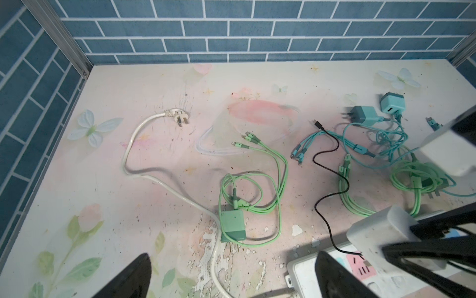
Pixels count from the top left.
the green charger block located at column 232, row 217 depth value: 0.281 m
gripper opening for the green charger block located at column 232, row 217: 0.038 m
